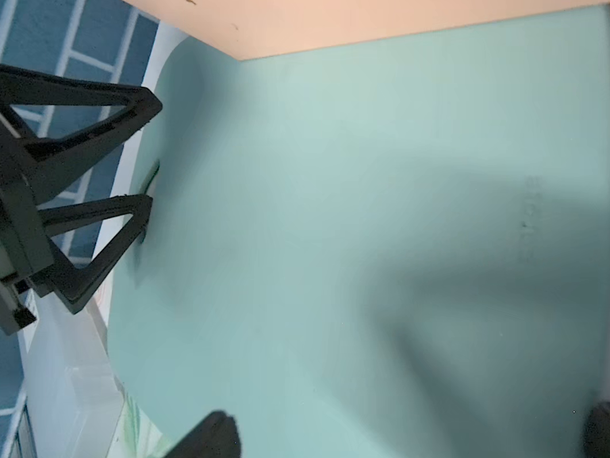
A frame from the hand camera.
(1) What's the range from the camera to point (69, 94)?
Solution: Roughly 10.0 inches from the viewpoint.
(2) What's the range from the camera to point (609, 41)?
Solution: Roughly 3.2 inches from the viewpoint.
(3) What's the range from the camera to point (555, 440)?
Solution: Roughly 3.4 inches from the viewpoint.
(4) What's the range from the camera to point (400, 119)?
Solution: Roughly 5.2 inches from the viewpoint.
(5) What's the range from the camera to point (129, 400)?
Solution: Roughly 11.8 inches from the viewpoint.
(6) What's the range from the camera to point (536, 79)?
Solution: Roughly 3.8 inches from the viewpoint.
